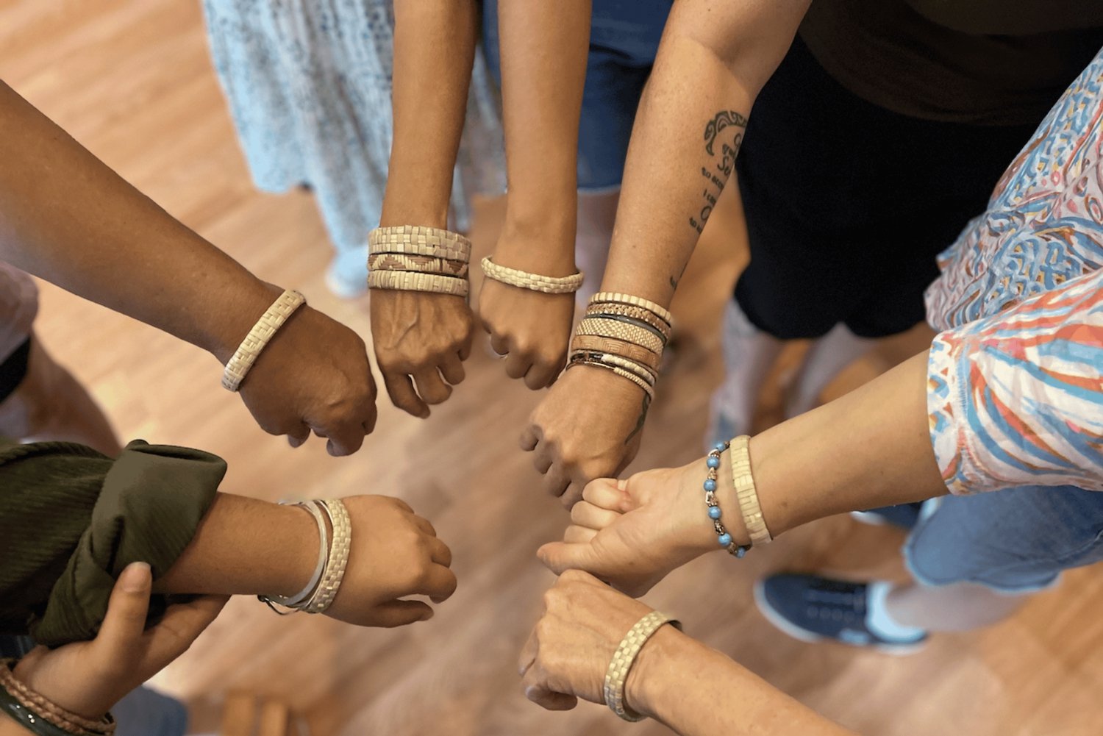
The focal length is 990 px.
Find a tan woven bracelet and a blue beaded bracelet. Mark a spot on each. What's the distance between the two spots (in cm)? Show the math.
Tan woven bracelet: pixel (334, 559), depth ≈ 66.4 cm
Blue beaded bracelet: pixel (716, 504), depth ≈ 63.3 cm
Difference across the image ≈ 25.4 cm
Depth difference = 66.4 - 63.3 = 3.1 cm
Total distance = √(difference across the image² + depth difference²) = √(25.4² + 3.1²) = 25.6 cm
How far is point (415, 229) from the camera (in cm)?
73.2
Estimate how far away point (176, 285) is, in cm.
67.4
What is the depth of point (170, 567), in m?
0.607
